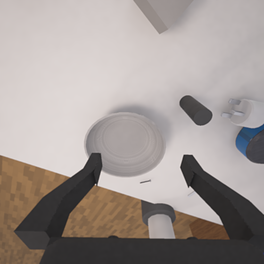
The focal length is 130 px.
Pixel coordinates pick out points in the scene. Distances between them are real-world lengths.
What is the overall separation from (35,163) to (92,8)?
28.5cm

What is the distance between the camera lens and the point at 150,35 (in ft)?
0.55

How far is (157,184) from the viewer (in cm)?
31.4

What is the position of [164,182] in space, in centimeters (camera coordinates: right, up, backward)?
(7.5, -11.5, -30.9)

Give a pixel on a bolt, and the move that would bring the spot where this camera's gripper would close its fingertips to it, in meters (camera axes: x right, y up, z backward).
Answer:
(146,181), offset (0.022, -0.085, -0.178)

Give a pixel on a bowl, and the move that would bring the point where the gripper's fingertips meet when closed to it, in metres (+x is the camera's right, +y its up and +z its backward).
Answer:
(126, 143), offset (-0.020, 0.004, -0.122)

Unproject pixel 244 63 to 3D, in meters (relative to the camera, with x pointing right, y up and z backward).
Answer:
(0.152, 0.094, -0.183)

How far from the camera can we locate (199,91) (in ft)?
0.66

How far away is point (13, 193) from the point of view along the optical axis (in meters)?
1.38

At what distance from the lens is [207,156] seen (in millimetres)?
270

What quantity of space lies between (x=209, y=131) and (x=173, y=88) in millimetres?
105

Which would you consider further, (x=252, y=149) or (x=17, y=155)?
(x=17, y=155)

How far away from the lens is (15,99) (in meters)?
0.21

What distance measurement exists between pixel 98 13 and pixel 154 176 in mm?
288

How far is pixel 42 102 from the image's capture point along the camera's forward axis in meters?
0.21

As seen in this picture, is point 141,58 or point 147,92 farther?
point 147,92

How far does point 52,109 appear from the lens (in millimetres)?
216

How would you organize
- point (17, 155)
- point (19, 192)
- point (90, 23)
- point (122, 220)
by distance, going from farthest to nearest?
point (122, 220) → point (19, 192) → point (17, 155) → point (90, 23)

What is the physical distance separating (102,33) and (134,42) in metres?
0.04

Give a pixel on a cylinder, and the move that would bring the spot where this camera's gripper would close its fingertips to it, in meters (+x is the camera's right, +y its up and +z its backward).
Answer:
(195, 110), offset (0.068, 0.052, -0.037)

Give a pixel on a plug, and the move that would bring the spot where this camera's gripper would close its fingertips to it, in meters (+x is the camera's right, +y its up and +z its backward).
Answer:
(246, 113), offset (0.150, 0.052, -0.062)
